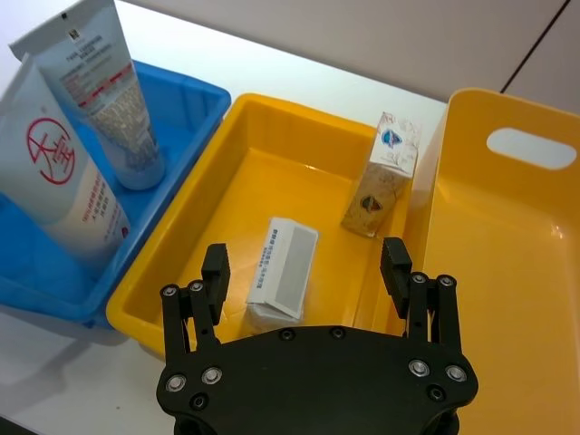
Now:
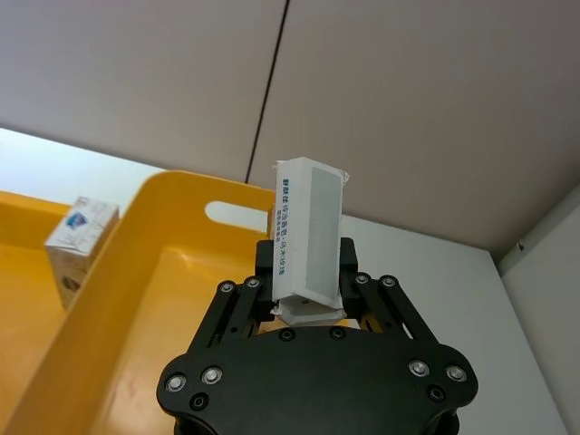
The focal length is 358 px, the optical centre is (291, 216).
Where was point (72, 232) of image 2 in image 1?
[391, 150]
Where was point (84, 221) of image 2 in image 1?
[398, 139]
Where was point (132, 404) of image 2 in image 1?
hidden
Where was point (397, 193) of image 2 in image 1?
out of view
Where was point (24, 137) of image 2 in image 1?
[267, 51]
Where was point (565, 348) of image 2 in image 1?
out of view
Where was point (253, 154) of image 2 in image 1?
[520, 73]
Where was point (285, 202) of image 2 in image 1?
moved
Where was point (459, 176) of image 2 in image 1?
out of view
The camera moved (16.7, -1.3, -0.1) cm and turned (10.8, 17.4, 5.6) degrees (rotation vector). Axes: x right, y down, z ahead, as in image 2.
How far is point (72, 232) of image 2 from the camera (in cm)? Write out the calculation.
In image 1: (391, 150)
Lens distortion: small
With the camera's turn undone = (391, 150) rotated by (-10.8, -17.4, -5.6) degrees = (276, 216)
Disparity in x = 276 − 72 = 204 px
Pixels from centre = 276 − 291 = -15 px
Depth = (focal length × move right − pixels from centre × move ahead) / disparity = (358 × 16.7 − (-15) × (-0.1)) / 204 = (5978.6 − 1.5) / 204 = 5977.1 / 204 = 29.3 cm
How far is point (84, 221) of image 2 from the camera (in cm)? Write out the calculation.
In image 1: (398, 139)
Lens distortion: small
With the camera's turn undone = (398, 139) rotated by (-10.8, -17.4, -5.6) degrees = (281, 205)
Disparity in x = 281 − 84 = 197 px
Pixels from centre = 281 − 291 = -10 px
Depth = (focal length × move right − pixels from centre × move ahead) / disparity = (358 × 16.7 − (-10) × (-0.1)) / 197 = (5978.6 − 1) / 197 = 5977.6 / 197 = 30.3 cm
